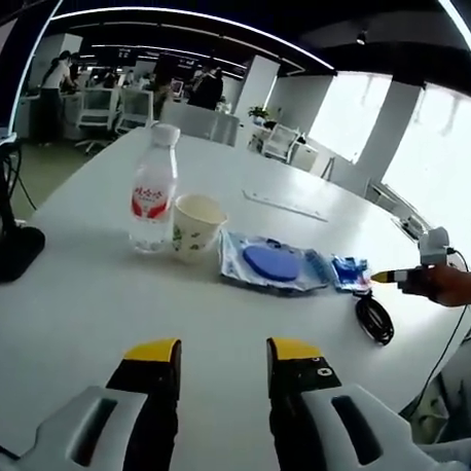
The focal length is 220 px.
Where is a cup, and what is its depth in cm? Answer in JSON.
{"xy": [201, 228], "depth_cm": 26.6}
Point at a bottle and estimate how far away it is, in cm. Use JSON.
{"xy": [154, 184], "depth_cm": 23.2}
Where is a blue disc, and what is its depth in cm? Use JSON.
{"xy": [276, 264], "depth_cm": 35.1}
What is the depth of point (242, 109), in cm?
495.5
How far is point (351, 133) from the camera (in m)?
2.885
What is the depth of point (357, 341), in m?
0.280
